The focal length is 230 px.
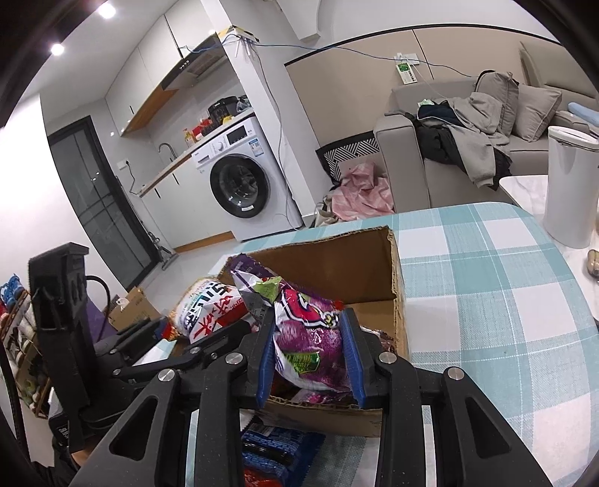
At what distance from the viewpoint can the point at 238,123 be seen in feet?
4.240

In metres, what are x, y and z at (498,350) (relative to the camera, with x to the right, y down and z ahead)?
(0.171, 0.083, 0.144)

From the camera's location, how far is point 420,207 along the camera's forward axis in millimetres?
1163

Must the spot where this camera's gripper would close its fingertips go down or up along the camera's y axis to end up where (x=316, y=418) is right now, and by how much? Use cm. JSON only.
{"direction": "down", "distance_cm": 5.6}

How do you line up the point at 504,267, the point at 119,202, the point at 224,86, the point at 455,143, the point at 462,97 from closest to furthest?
1. the point at 504,267
2. the point at 455,143
3. the point at 462,97
4. the point at 224,86
5. the point at 119,202

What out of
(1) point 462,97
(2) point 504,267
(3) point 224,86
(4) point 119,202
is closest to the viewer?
(2) point 504,267

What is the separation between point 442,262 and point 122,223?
270.4 centimetres

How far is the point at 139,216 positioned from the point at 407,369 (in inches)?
110.34

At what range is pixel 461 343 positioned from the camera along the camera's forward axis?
171 millimetres

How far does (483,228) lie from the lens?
0.899 feet

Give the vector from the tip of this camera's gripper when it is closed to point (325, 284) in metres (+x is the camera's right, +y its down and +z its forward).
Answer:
(0.016, -0.008, 0.123)

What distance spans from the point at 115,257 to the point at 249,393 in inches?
102.93

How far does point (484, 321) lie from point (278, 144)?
1530 millimetres

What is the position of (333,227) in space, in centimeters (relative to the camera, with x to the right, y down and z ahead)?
(4.7, -6.3, 46.3)

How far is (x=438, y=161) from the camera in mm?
921

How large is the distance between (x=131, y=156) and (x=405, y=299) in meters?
2.935

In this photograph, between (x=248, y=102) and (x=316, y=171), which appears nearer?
(x=248, y=102)

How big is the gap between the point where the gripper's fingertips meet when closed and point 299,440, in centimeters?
10.8

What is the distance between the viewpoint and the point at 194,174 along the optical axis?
1651mm

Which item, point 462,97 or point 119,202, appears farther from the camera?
point 119,202

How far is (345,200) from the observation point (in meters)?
1.693

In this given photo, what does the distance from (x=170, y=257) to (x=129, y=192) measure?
0.925m

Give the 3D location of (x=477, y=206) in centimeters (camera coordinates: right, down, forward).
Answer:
(29.4, -9.1, 32.0)

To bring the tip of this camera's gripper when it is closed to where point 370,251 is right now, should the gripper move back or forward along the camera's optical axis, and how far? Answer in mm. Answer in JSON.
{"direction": "forward", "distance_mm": 84}

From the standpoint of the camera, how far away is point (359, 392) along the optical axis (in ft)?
0.219

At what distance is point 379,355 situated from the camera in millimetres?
78

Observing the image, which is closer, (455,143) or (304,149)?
(455,143)
